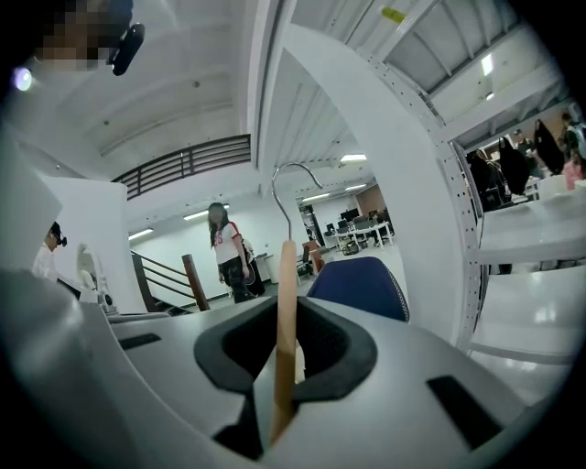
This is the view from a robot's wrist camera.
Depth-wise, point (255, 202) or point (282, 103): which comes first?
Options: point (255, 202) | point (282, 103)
point (282, 103)
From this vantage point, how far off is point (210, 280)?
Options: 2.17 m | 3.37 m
3.37 m
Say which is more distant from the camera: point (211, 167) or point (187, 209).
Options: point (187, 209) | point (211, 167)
point (187, 209)
